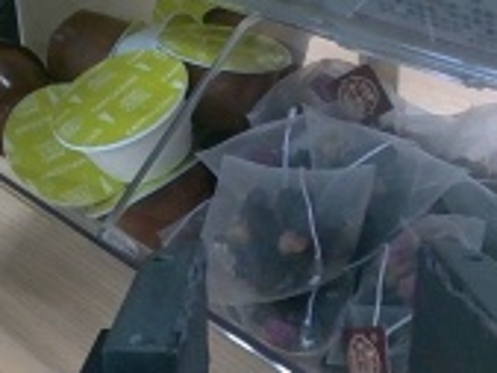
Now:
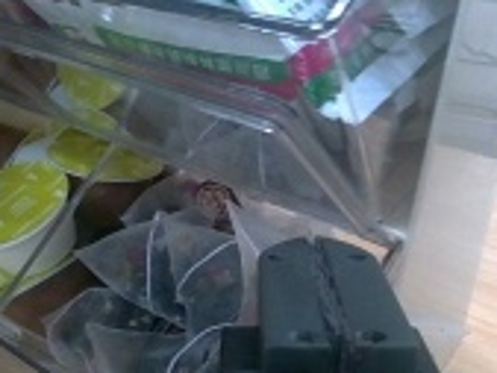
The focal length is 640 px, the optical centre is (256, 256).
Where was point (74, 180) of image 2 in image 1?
[195, 69]
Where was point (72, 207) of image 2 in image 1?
[193, 100]
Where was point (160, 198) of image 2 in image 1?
[291, 94]
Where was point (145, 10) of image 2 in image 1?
out of view
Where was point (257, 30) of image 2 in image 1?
out of view
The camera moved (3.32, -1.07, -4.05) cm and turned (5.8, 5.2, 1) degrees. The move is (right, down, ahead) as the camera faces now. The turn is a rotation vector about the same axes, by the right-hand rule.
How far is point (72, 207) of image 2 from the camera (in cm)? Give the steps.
Match in image 1: (193, 100)
Lens distortion: small
Corrected for the turn = (193, 100) rotated by (-5.8, -5.2, -1) degrees = (133, 167)
Shift in x = 133 - 72 = 61 px
Pixels from centre = 133 - 256 = -123 px
Depth = (focal length × move right - pixels from centre × move ahead) / shift = (640 × 3.32 - (-123) × (-4.05)) / 61 = (2124.8 - 498.15) / 61 = 1626.65 / 61 = 26.7 cm
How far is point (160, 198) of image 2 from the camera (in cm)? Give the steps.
Match in image 1: (291, 94)
Lens distortion: small
Corrected for the turn = (291, 94) rotated by (-5.8, -5.2, -1) degrees = (230, 161)
Shift in x = 230 - 160 = 70 px
Pixels from centre = 230 - 256 = -26 px
Depth = (focal length × move right - pixels from centre × move ahead) / shift = (640 × 3.32 - (-26) × (-4.05)) / 70 = (2124.8 - 105.3) / 70 = 2019.5 / 70 = 28.9 cm
